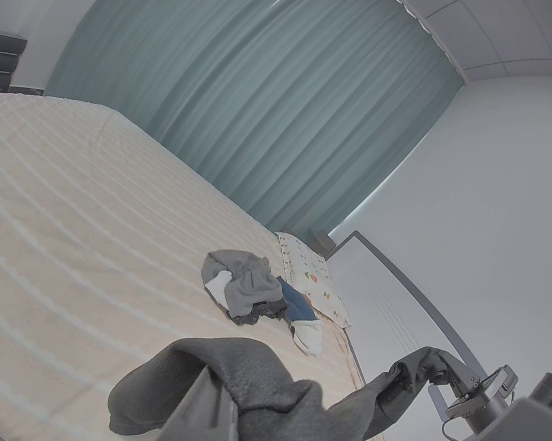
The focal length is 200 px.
From the look of it, pixel (292, 196) is 1.76 meters from the camera.
The depth of pixel (203, 91) is 1.41 meters.
From the viewpoint of this photo, pixel (172, 104) is 1.41 meters away.
Comparing how far pixel (236, 150) and pixel (279, 245) are from the camera, the farther is pixel (236, 150).
The z-distance from the camera to pixel (184, 75) is 1.35 meters.
Measured from the camera, pixel (221, 118) is 1.50 meters away.
